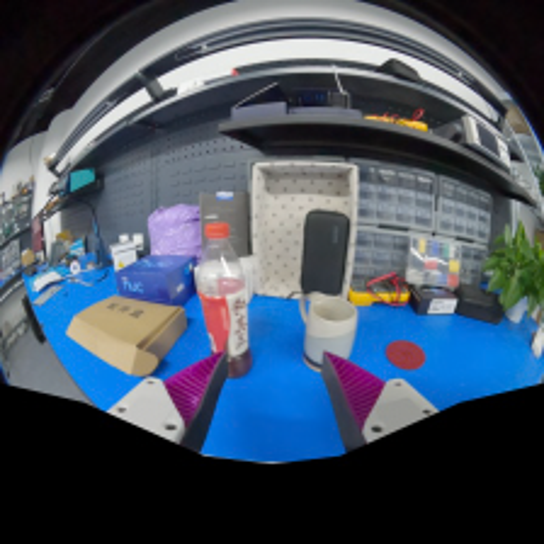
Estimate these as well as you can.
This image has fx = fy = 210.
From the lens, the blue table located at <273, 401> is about 25.5 centimeters away.
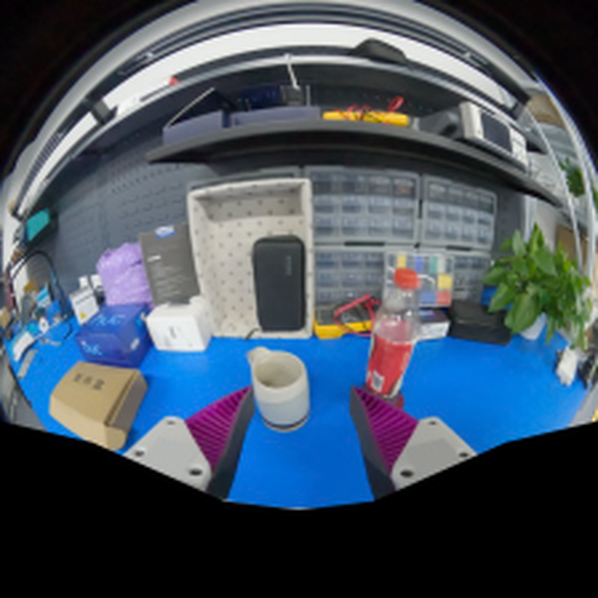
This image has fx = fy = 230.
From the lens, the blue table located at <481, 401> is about 30.1 centimeters away.
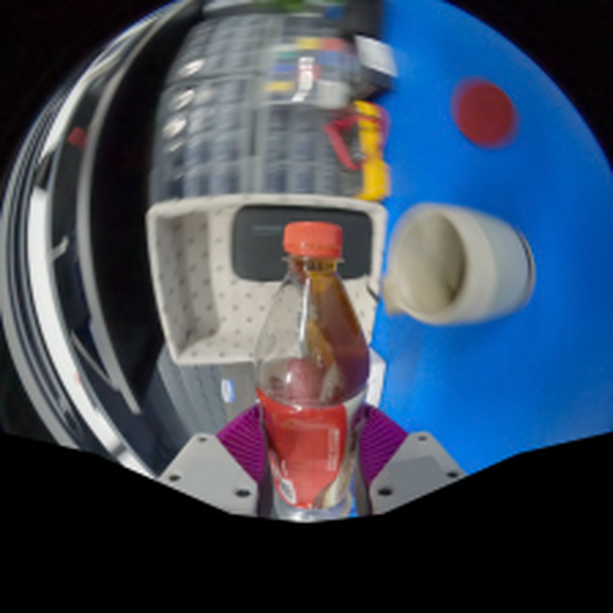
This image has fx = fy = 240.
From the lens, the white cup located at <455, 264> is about 17.2 centimeters away.
